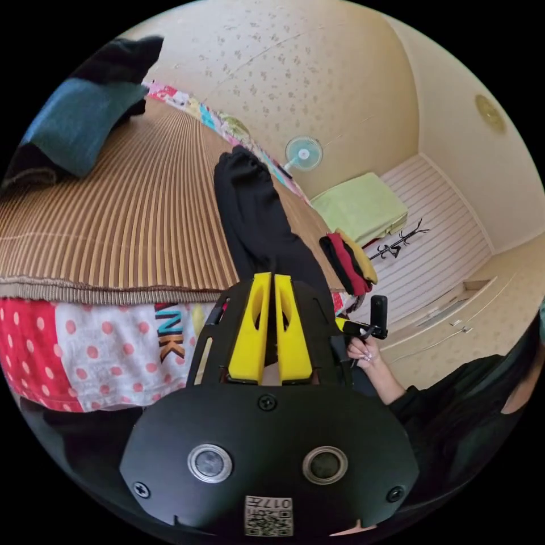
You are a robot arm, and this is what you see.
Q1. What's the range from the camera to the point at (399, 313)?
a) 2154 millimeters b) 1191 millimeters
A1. a

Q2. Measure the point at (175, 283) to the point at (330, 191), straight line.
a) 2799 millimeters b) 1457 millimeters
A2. a

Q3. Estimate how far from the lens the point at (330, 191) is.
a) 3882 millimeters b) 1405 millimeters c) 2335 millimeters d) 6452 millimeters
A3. c

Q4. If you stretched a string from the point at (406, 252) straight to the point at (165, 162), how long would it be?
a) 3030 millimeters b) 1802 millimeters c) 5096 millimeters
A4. a

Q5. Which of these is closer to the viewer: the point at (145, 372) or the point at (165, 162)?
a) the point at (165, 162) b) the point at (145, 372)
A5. b

